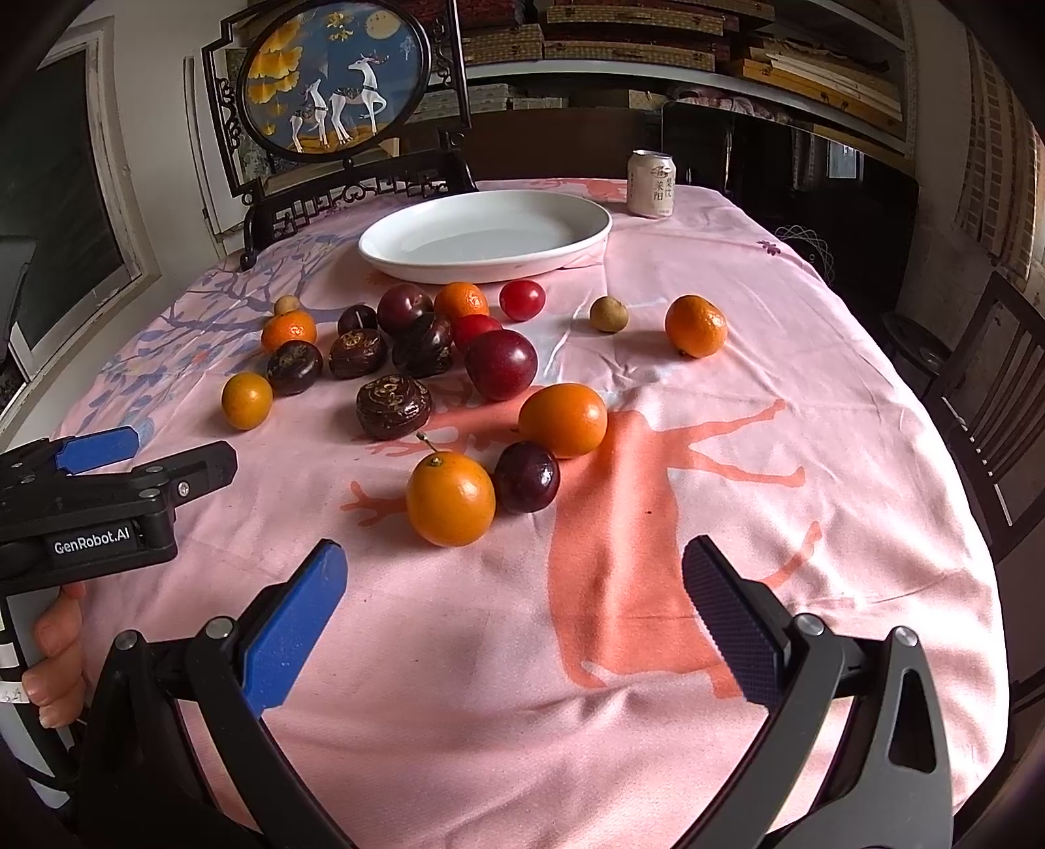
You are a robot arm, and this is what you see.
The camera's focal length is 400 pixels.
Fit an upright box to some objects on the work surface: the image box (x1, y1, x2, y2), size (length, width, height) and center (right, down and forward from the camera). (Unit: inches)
1. orange fruit: [406, 451, 496, 547], [1.2, 1.0, 1.3], [-1.0, 1.3, 5.9] in

